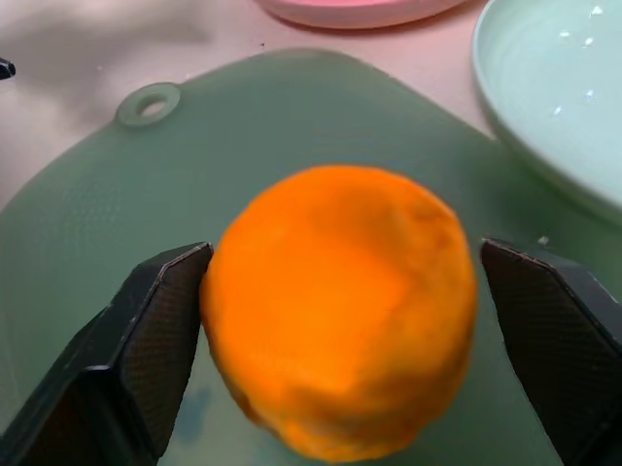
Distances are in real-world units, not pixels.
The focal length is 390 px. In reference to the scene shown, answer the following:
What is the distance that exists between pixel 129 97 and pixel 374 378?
8.49 inches

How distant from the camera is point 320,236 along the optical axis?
78 millimetres

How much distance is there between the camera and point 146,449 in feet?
0.209

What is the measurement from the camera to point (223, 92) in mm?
207

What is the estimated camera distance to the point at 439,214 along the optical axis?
0.261 ft

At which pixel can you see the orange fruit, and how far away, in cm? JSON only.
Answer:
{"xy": [339, 309], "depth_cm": 6.9}

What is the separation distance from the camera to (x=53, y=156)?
20.2 cm

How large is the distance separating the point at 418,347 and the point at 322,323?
1.7 cm

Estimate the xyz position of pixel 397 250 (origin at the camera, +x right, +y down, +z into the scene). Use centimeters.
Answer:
(1.7, 0.4, 7.3)

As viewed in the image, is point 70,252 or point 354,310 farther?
point 70,252

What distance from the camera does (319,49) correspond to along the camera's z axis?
21.4cm

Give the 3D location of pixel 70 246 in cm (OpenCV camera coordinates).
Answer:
(-10.2, 0.6, 16.5)

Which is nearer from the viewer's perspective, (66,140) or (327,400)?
(327,400)

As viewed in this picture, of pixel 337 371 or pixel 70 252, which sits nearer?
pixel 337 371

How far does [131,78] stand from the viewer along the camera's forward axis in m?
0.233

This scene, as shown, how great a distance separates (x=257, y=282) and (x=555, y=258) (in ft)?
0.192

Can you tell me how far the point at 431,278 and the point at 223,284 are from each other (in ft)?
0.137

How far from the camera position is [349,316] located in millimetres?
68
